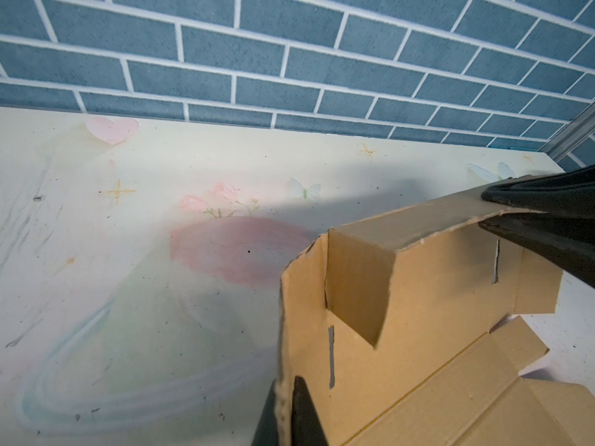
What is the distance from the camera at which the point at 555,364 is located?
0.25 meters

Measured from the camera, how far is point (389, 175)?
376mm

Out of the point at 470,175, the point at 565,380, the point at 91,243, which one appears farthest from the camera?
the point at 470,175

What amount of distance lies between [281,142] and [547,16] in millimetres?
402

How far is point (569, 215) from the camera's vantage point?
0.393ft

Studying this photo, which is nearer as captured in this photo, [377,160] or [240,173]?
[240,173]

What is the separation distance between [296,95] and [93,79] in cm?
25.6

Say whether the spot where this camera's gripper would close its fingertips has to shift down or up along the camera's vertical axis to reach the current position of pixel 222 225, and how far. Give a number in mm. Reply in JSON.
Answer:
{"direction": "up", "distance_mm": 55}

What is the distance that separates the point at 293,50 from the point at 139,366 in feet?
1.18

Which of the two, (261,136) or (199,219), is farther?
(261,136)

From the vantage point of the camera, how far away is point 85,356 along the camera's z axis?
0.16 m

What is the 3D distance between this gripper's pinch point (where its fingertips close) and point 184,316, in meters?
0.13

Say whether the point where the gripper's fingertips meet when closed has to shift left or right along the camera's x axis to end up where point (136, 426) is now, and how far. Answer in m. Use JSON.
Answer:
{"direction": "left", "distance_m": 0.096}

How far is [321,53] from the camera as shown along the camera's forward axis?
1.139 ft

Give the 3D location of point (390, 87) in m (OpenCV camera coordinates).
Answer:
(0.141, -0.192, 0.408)

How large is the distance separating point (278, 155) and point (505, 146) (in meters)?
0.54

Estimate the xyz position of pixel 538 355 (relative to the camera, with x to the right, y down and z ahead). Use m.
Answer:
(0.239, 0.123, 0.250)

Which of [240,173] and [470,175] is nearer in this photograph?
[240,173]

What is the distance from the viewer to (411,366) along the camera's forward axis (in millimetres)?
184

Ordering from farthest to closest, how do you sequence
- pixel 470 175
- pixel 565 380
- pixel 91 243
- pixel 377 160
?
1. pixel 470 175
2. pixel 377 160
3. pixel 565 380
4. pixel 91 243

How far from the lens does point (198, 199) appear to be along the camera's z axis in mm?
262

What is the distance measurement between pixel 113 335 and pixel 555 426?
366mm

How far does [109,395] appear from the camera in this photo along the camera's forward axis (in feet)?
0.49

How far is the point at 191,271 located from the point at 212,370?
7.9 cm

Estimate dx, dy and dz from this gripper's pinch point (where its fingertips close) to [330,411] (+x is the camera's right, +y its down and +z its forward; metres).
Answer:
(0.024, 0.045, 0.050)

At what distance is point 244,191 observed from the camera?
0.937 feet

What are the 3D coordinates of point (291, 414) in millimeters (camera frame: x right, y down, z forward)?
(-2, 57, 75)
